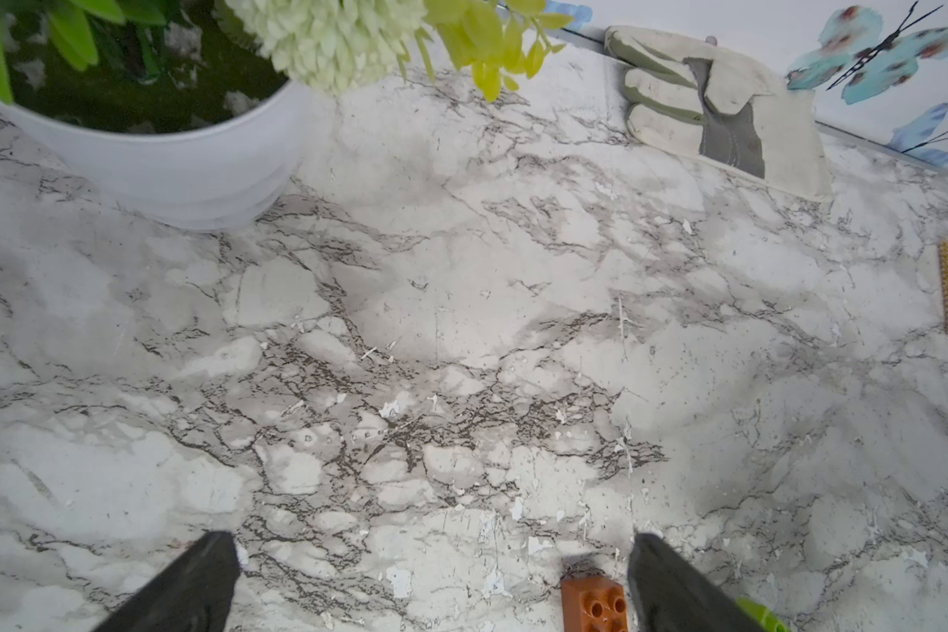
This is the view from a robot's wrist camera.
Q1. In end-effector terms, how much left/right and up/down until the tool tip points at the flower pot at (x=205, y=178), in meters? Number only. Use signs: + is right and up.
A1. (-0.087, +0.063)

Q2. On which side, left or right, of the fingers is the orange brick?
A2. right

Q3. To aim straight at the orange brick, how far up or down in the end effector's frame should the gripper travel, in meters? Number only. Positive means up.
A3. -0.159

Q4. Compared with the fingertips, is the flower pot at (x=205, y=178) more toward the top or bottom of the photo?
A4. Top

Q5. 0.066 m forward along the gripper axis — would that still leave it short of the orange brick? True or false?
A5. True

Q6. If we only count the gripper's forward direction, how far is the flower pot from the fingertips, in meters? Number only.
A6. 0.104

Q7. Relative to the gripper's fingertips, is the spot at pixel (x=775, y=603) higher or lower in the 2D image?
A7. Lower

